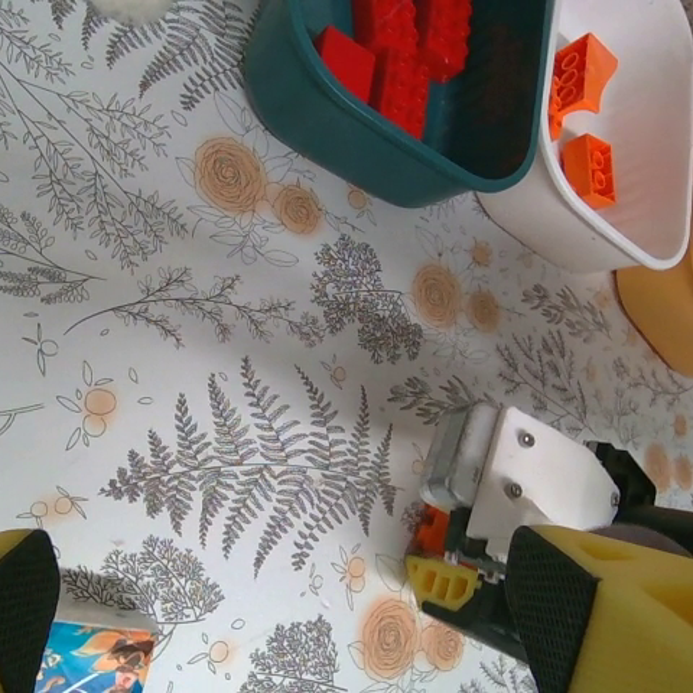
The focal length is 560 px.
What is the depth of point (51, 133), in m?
0.24
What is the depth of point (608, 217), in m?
0.43
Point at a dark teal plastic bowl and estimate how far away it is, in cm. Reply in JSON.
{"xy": [478, 143], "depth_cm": 33.4}
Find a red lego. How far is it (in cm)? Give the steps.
Location: (350, 61)
Endpoints: (321, 33), (371, 83)
Apparent span = √((371 - 321)² + (83 - 33)²) = 71 px
True span ≈ 3.5 cm
Distance = focal length · true span / apparent span = 560 · 3.5 / 71 = 27.6 cm
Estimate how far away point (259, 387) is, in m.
0.27
